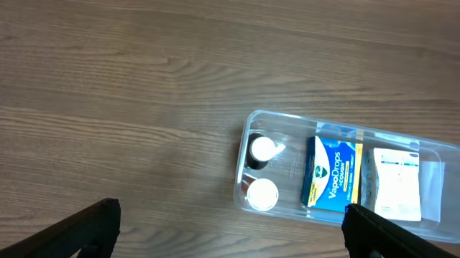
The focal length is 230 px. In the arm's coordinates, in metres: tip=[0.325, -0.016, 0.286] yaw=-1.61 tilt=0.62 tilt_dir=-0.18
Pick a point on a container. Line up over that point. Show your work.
Container: at (288, 128)
Going straight down, the gripper lands at: (210, 177)
Gap right in the picture ≈ 0.118 m
Gap up in the picture ≈ 0.078 m
Picture right, in the arm's axes = (cos(yaw), sin(yaw)) = (cos(-1.61), sin(-1.61)) = (-0.039, -0.999)
Picture up, in the arm's axes = (-sin(yaw), cos(yaw)) = (0.999, -0.039)
Move = gap right × picture right + gap up × picture up = 0.118 × (-0.039, -0.999) + 0.078 × (0.999, -0.039) = (0.073, -0.121) m
Target = tip + move = (0.325, -0.016) + (0.073, -0.121) = (0.398, -0.137) m
Distance to move = √(0.073² + (-0.121)²) = 0.141 m
Lined up before moving (within 0.02 m)? 0.141 ≥ 0.02, so no
